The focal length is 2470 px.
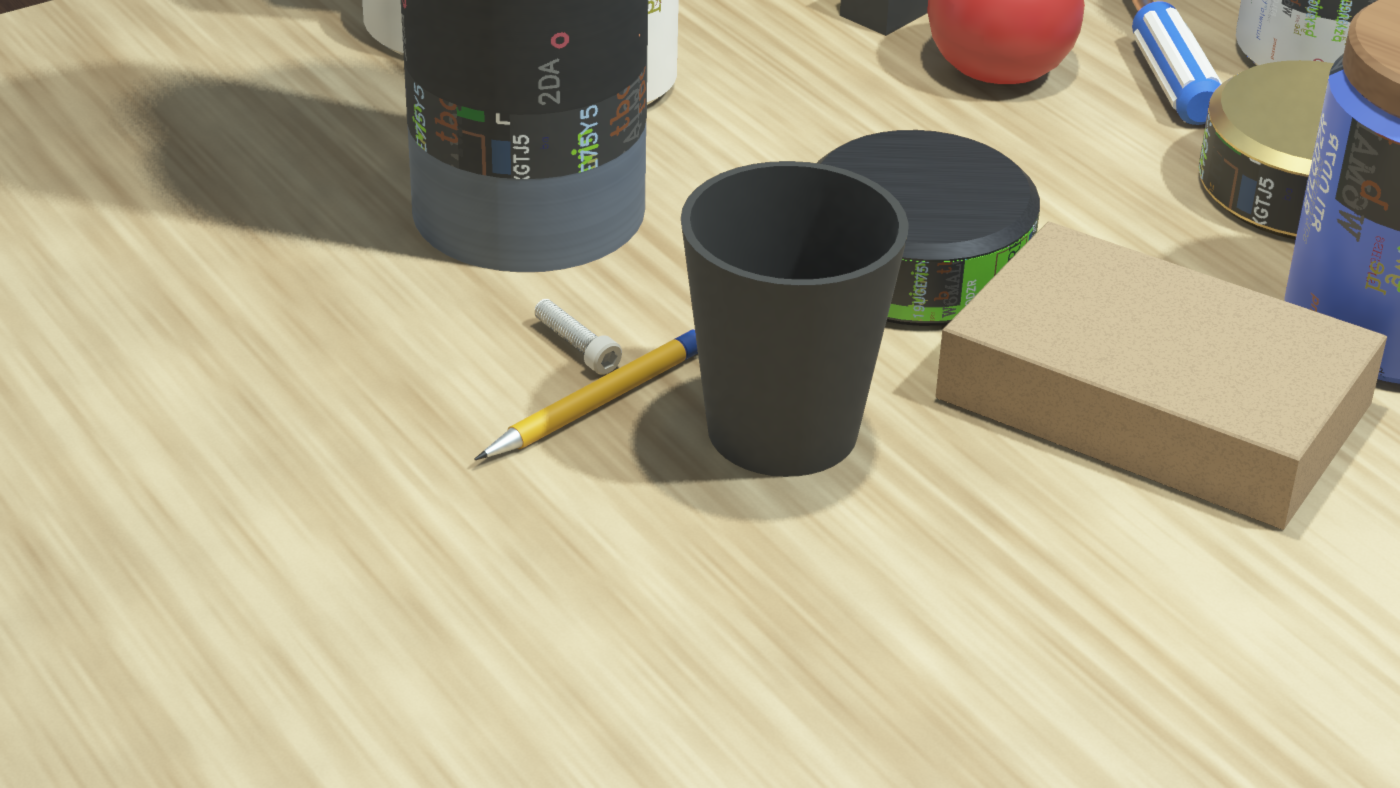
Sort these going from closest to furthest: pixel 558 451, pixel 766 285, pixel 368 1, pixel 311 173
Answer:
pixel 766 285 < pixel 558 451 < pixel 311 173 < pixel 368 1

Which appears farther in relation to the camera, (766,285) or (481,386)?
(481,386)

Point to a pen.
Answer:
(594, 395)

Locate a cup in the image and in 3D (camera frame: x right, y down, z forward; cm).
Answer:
[789,332], at (2.8, -1.9, 76.5)

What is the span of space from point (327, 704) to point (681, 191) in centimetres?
30.1

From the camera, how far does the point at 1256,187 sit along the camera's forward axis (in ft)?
3.031

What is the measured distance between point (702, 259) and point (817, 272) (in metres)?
0.071

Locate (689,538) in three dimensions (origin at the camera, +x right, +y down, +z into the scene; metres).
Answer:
(-0.003, 0.046, 0.784)

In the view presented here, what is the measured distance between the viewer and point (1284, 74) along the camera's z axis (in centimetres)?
96.1

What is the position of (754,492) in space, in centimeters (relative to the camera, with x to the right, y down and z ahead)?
(1.8, 3.2, 80.3)

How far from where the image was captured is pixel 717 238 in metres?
0.806

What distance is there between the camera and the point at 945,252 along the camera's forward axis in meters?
0.859

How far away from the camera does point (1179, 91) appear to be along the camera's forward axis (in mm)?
988

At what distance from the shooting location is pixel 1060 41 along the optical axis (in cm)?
99.2

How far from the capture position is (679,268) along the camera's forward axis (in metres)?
0.906

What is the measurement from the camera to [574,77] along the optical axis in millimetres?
858

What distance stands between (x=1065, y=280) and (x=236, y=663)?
31.3 centimetres

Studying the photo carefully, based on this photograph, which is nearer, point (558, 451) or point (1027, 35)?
point (558, 451)

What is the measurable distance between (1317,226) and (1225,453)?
106mm
